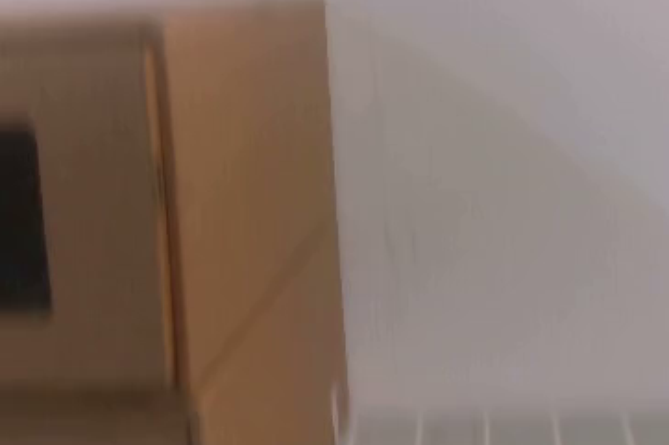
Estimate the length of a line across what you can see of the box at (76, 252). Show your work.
True size ≈ 14.8 cm
Edges: (66, 20), (82, 389)
Apparent size = √((82 − 66)² + (389 − 20)²) = 369 px
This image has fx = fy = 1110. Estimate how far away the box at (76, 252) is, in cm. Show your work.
Distance from the camera = focal length × true size / apparent size = 1110 × 14.8 / 369 = 44.5 cm
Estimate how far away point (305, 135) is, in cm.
70.3
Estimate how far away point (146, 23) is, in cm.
43.1
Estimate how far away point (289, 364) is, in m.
0.630
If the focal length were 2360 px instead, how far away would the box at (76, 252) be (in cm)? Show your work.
Distance from the camera = focal length × true size / apparent size = 2360 × 14.8 / 369 = 94.7 cm
